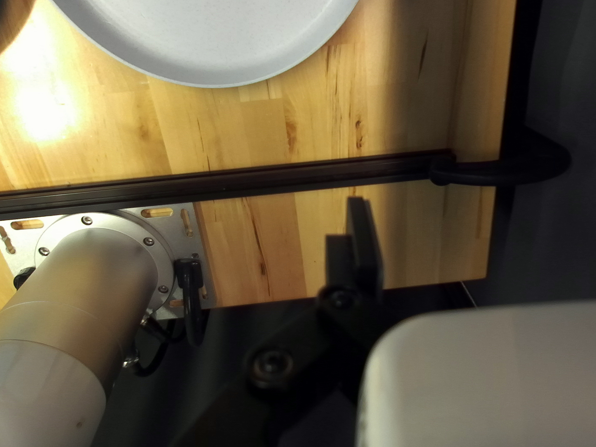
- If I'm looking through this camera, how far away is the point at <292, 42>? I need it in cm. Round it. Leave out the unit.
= 34
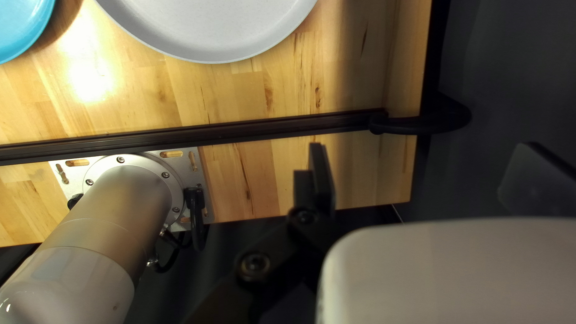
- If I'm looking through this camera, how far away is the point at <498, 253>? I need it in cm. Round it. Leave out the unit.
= 7
